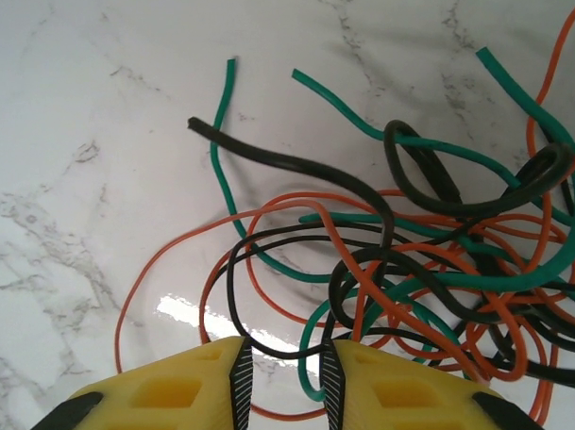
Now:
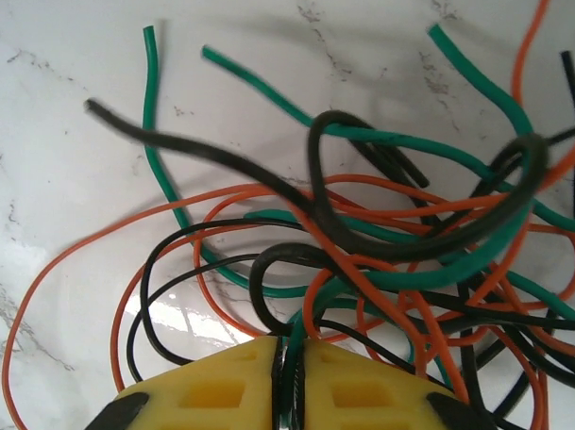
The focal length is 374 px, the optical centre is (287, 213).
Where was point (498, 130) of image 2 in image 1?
[508, 139]
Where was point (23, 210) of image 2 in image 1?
[112, 193]
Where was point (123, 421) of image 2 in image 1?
on the gripper
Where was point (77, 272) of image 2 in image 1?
[151, 245]
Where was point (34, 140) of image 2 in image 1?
[125, 136]
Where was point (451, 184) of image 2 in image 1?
[465, 183]
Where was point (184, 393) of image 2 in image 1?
on the gripper
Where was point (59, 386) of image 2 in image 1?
[129, 339]
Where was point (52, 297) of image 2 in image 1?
[129, 265]
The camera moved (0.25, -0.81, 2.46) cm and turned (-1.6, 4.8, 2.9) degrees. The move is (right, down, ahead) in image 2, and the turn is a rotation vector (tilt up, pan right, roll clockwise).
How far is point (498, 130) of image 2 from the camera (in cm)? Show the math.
Match in image 1: (508, 139)
Lens distortion: small
With the camera's turn undone = (508, 139) rotated by (1.6, -4.8, -2.9) degrees = (465, 122)
Parallax in x = 465 − 498 = -33 px
Pixels from centre = 465 − 287 = 178 px
Depth = (focal length × move right − pixels from centre × move ahead) / parallax = (374 × 0.25 − 178 × 2.46) / (-33) = (93.5 − 437.88) / (-33) = -344.38 / (-33) = 10.4 cm
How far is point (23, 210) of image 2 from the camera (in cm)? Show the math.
Match in image 1: (112, 193)
Lens distortion: small
With the camera's turn undone = (112, 193) rotated by (1.6, -4.8, -2.9) degrees = (71, 191)
Parallax in x = 71 − 23 = 48 px
Pixels from centre = 71 − 287 = -216 px
Depth = (focal length × move right − pixels from centre × move ahead) / parallax = (374 × 0.25 − (-216) × 2.46) / 48 = (93.5 − (-531.36)) / 48 = 624.86 / 48 = 13.0 cm
